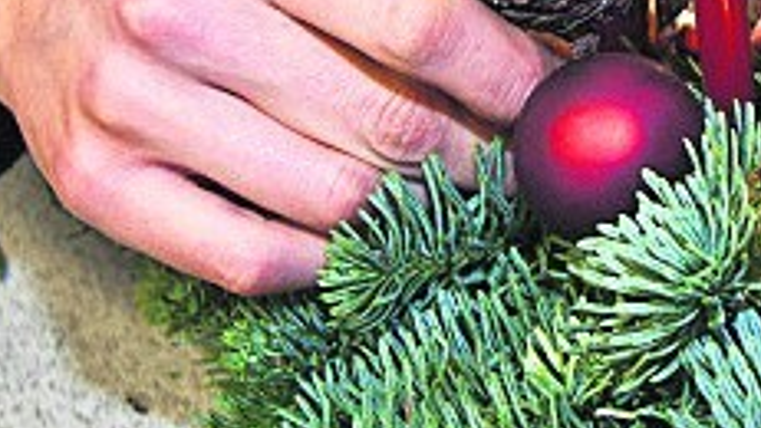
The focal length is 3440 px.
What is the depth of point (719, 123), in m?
0.956
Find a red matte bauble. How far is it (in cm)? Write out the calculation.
Location: (601, 139)
Edge pixels: (525, 199), (676, 77)
Size in pixels = √((676 - 525)² + (199 - 77)²) = 194 px
True size ≈ 5.4 cm
Distance = focal length · true size / size in pixels = 3440 · 5.4 / 194 = 95.8 cm
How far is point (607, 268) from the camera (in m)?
0.924
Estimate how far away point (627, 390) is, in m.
0.926
